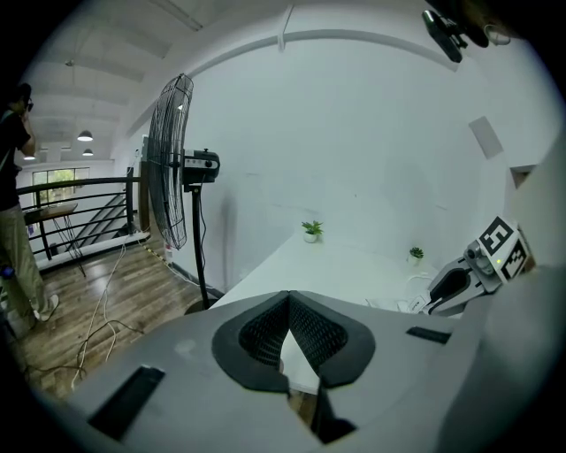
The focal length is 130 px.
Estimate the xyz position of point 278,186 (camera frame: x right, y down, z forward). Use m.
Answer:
(-0.039, -0.214, 0.668)

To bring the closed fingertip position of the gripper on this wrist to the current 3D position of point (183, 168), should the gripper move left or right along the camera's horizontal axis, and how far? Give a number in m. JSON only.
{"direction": "left", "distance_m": 0.431}

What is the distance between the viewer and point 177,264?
3.832 feet

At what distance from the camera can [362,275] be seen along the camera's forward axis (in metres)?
0.371

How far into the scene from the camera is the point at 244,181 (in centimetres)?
72.6

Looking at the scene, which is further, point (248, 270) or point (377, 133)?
point (248, 270)

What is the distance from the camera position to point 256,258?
791 millimetres

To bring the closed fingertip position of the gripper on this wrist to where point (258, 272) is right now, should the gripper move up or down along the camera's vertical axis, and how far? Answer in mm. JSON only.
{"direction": "down", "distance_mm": 58}

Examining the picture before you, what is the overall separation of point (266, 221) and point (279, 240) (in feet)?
0.402

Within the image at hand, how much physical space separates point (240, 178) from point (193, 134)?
666mm

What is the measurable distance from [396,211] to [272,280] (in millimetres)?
609

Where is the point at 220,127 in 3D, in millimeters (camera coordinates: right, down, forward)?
(-436, -670, 718)

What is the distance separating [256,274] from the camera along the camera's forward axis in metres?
0.310

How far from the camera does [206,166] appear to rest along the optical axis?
52.0 centimetres

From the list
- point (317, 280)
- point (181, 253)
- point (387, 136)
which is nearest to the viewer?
point (317, 280)

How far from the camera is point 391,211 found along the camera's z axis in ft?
1.688

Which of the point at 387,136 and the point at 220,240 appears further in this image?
the point at 220,240

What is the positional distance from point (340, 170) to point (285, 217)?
35.1cm

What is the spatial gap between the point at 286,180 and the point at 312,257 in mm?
408

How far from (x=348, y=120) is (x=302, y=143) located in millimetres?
255

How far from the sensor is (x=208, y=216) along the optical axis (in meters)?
0.869

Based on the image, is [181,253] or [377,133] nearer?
[377,133]

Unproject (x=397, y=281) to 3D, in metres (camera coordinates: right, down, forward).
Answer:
(0.371, 0.180, 0.349)

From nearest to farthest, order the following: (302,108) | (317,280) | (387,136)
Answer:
1. (317,280)
2. (387,136)
3. (302,108)

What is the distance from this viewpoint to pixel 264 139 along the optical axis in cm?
64.3

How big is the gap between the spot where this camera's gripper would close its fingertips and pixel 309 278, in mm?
242

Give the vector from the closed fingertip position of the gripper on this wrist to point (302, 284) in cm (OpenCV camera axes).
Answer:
(3.1, 8.3, 19.3)
